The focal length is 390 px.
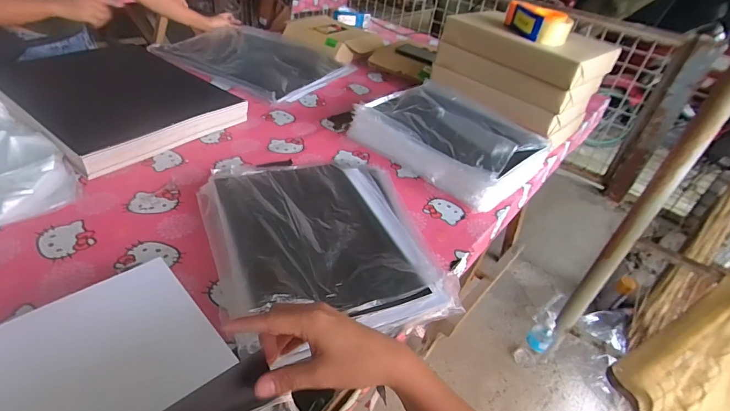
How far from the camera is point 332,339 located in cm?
34.8

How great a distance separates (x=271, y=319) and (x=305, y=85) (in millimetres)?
993

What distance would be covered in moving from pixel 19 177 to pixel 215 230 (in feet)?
1.291

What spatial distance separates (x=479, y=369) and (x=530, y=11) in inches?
50.48

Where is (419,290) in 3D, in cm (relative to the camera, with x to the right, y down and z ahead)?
(8.2, 12.7, 58.8)

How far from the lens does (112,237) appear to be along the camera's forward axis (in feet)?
2.182

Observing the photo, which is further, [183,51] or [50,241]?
[183,51]

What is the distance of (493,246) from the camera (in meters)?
2.028

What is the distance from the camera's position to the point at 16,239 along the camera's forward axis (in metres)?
0.635

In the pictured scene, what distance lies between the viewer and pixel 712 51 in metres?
1.351

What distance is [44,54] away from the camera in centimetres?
121.6

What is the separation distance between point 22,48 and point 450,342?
176.4cm

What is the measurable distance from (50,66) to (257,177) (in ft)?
3.203

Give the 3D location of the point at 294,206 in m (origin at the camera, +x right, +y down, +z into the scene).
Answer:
(-0.128, 0.002, 0.717)

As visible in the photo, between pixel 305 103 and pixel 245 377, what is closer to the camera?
pixel 245 377

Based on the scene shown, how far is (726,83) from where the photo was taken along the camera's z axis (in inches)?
36.02

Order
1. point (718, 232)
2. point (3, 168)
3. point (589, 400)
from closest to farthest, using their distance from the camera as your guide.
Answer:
point (3, 168)
point (718, 232)
point (589, 400)

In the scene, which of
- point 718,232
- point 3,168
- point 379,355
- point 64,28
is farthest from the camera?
point 718,232

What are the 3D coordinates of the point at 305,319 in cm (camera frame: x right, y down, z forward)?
(-5.3, 10.2, 35.3)

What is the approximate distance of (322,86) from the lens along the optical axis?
1.241 meters

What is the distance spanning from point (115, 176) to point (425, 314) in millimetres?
668

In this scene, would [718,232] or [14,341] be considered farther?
[718,232]

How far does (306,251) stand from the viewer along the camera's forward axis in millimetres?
625
